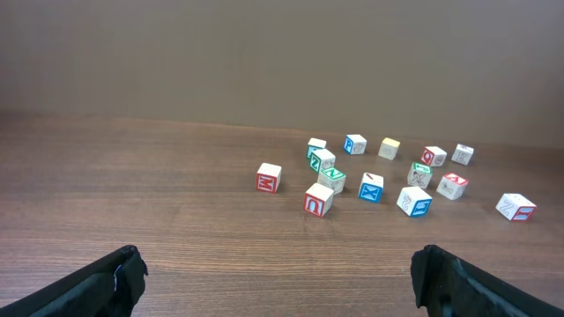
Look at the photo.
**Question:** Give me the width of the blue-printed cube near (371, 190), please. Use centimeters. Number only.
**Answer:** 3.2

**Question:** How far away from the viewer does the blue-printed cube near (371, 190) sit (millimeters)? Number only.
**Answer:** 421

